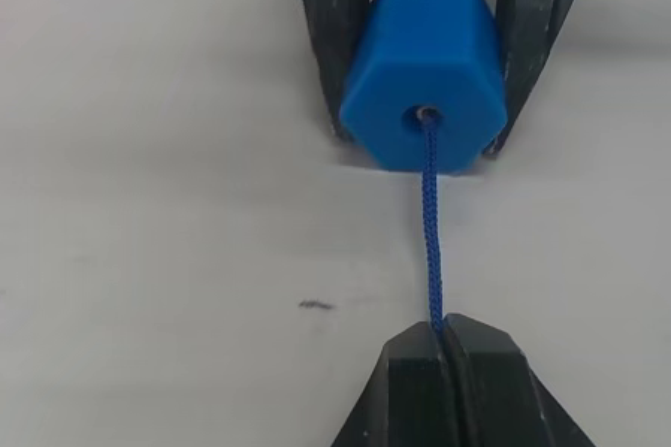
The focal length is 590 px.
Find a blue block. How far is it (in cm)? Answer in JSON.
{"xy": [426, 53], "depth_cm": 10.7}
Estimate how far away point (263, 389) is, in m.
0.107
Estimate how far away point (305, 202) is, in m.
0.126
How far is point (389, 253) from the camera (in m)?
0.121
